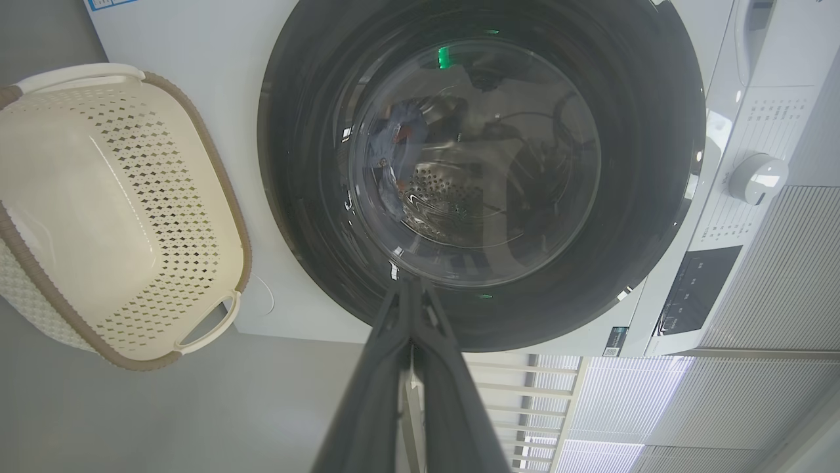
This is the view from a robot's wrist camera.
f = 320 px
1. Edge to edge, how wide is the control dial in cm?
Approx. 4.8 cm.
2. depth from camera for the control dial
(in cm)
Approx. 31.1 cm.
